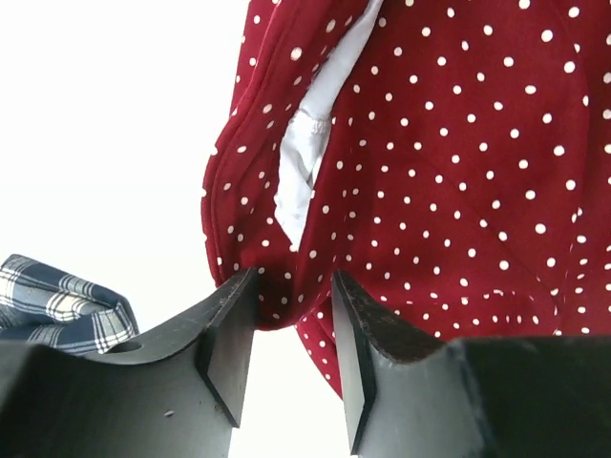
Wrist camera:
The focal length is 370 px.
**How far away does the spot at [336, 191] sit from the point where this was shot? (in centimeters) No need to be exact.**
15

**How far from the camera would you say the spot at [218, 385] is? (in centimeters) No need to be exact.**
9

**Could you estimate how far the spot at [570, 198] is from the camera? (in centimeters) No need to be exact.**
14

